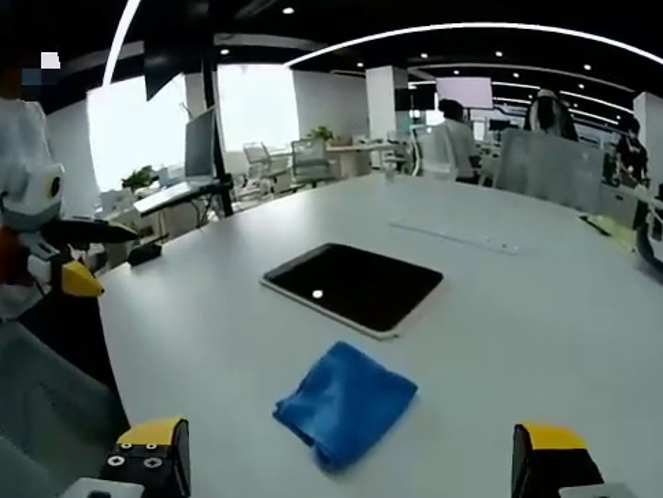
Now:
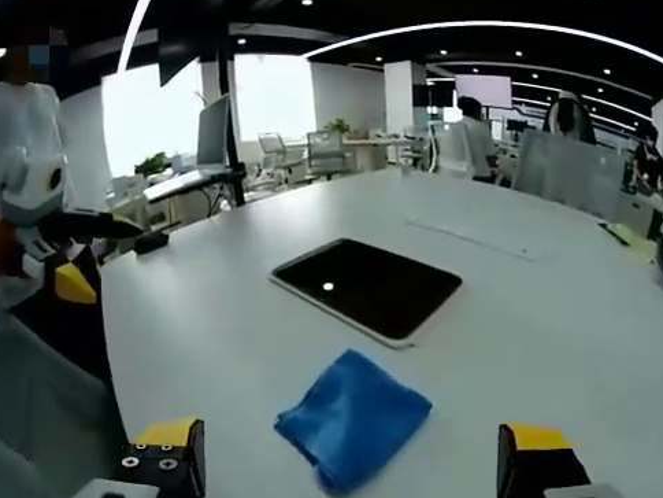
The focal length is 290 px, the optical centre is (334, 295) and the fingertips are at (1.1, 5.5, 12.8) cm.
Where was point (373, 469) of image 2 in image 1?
[365, 447]
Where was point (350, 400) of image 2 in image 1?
[342, 387]
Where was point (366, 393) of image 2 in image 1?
[357, 380]
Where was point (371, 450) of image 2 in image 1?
[364, 430]
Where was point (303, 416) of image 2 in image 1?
[299, 403]
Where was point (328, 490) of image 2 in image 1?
[324, 467]
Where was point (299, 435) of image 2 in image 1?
[296, 420]
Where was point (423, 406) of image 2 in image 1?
[410, 389]
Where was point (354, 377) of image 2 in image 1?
[345, 367]
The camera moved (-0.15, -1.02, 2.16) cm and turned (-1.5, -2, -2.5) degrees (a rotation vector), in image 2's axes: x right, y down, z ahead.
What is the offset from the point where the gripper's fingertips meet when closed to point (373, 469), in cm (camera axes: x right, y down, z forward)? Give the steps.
Match in image 1: (365, 447)
Lens distortion: too large to triangulate
Depth by eye ≈ 16.8 cm
Right of the camera ≈ 2.6 cm
Down from the camera ≈ 11.8 cm
From the fingertips = (right, down, depth) − fingertips = (2.6, 11.8, 16.8) − (1.1, 5.5, 12.8) = (1.5, 6.3, 4.0) cm
Would closing now pinch that exact spot? no
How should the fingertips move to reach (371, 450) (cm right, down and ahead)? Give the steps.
Match in image 1: (364, 430)
Lens distortion: too large to triangulate
Depth by eye ≈ 17.5 cm
Right of the camera ≈ 2.6 cm
Down from the camera ≈ 10.5 cm
From the fingertips = (right, down, depth) − fingertips = (2.6, 10.5, 17.5) − (1.1, 5.5, 12.8) = (1.5, 5.0, 4.7) cm
Would closing now pinch that exact spot? no
